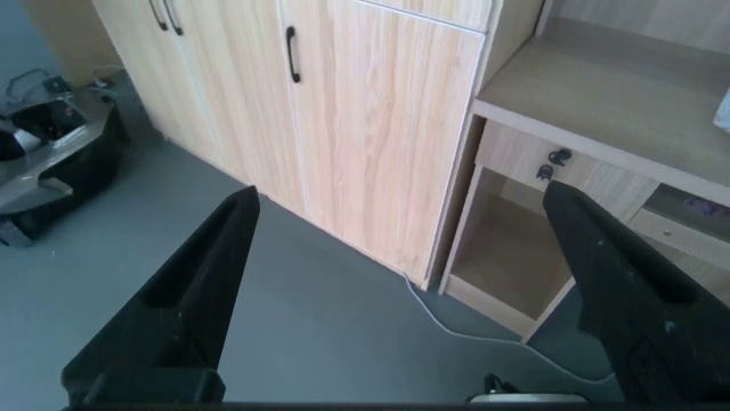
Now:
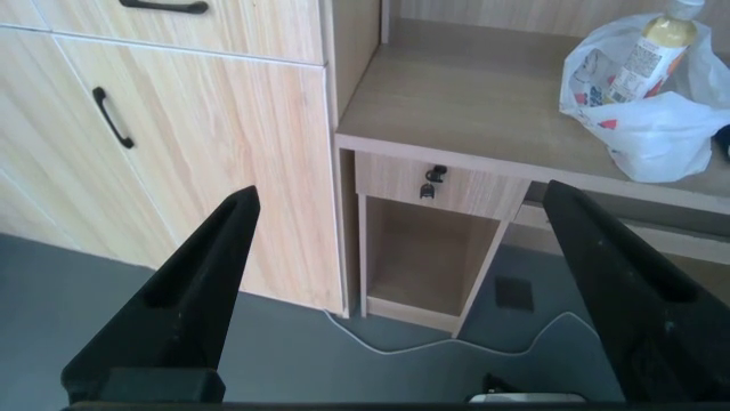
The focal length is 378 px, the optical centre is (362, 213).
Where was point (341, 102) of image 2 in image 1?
[488, 73]
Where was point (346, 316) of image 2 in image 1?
[424, 288]
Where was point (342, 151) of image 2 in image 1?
[475, 117]
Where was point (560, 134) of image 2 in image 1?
[707, 146]
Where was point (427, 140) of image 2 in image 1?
[560, 122]
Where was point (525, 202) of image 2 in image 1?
[645, 206]
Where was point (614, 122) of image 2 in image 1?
out of view
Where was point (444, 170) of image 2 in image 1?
[569, 155]
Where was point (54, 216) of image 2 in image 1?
[215, 133]
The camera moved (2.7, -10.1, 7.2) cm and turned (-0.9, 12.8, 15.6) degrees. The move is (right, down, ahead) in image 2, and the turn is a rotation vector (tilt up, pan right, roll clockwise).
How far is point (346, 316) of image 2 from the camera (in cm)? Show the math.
In image 1: (424, 288)
Lens distortion: small
Corrected for the turn = (424, 288) rotated by (0.9, -12.8, -15.6) degrees = (357, 273)
Parallax in y = 273 - 316 = -43 px
Pixels from centre = 273 - 213 = 60 px
Depth = (focal length * move down - pixels from centre * move ahead) / parallax = (378 * (-10.1) - 60 * 7.2) / (-43) = (-3817.8 - 432) / (-43) = -4249.8 / (-43) = 98.8 cm
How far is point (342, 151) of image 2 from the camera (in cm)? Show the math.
In image 1: (475, 117)
Lens distortion: small
Corrected for the turn = (475, 117) rotated by (0.9, -12.8, -15.6) degrees = (359, 99)
Parallax in y = 99 - 151 = -52 px
Pixels from centre = 99 - 213 = -114 px
Depth = (focal length * move down - pixels from centre * move ahead) / parallax = (378 * (-10.1) - (-114) * 7.2) / (-52) = (-3817.8 - (-820.8)) / (-52) = -2997 / (-52) = 57.6 cm
